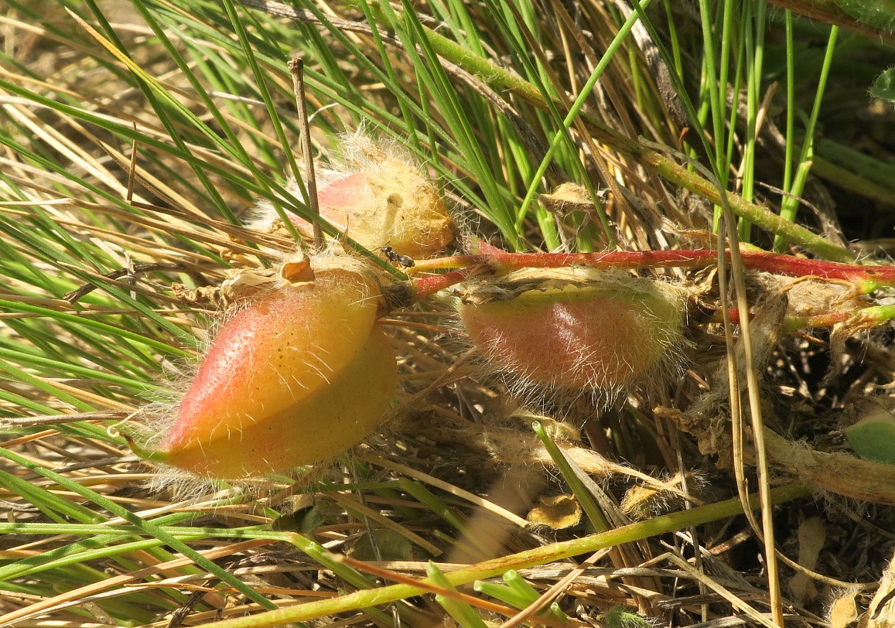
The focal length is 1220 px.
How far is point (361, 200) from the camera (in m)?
0.113
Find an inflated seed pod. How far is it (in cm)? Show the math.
Pixel: (287, 380)
Edges: (180, 467), (380, 301)
Span in the image = sqrt((380 - 180)**2 + (467 - 301)**2) = 260 px
Actual span ~ 2.1 cm
Distance = focal length * actual span / span in the image = 1220 * 2.1 / 260 = 9.9 cm
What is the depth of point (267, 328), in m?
0.097
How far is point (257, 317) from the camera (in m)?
0.098
